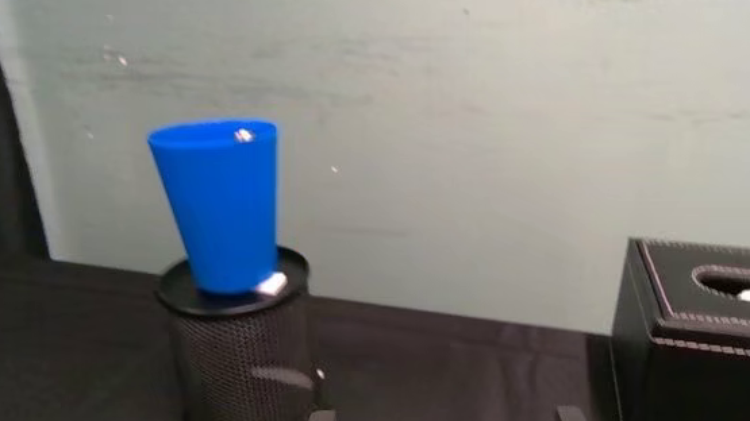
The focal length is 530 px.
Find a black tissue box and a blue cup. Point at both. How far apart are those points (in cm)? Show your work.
Black tissue box: pixel (726, 381), depth ≈ 26.3 cm
Blue cup: pixel (215, 165), depth ≈ 24.0 cm
Difference across the image ≈ 26.7 cm
Depth difference = 26.3 - 24.0 = 2.3 cm
Total distance = √(difference across the image² + depth difference²) = √(26.7² + 2.3²) = 26.8 cm
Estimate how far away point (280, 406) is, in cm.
29.5
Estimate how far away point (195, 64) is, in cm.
74.7
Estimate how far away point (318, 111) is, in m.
0.731
